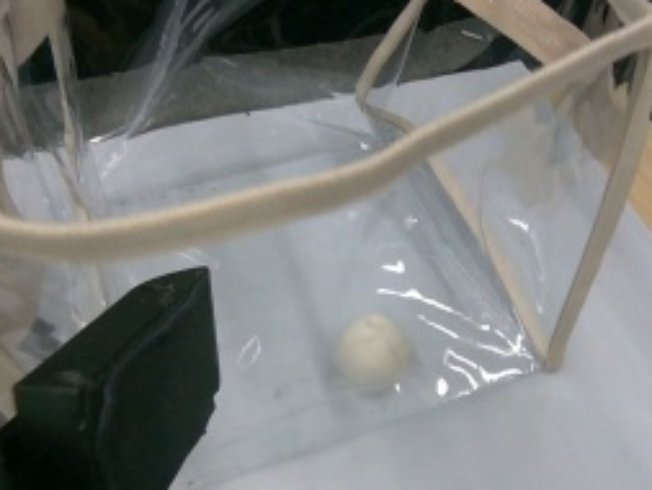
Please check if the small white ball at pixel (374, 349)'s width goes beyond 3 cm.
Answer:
yep
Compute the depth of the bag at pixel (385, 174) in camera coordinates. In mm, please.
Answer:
about 133 mm
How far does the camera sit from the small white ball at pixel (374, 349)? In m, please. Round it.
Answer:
about 0.33 m
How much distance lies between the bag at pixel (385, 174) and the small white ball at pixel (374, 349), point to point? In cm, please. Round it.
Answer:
about 21 cm
